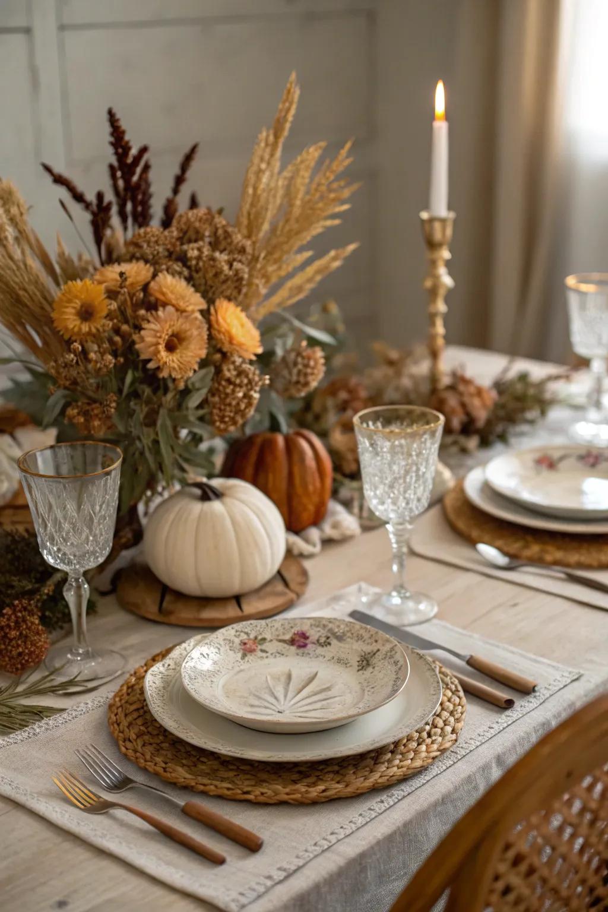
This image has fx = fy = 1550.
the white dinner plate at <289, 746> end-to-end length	25 centimeters
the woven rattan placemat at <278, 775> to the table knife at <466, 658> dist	27 centimeters
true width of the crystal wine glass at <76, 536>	7 centimeters
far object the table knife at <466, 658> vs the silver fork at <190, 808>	The table knife
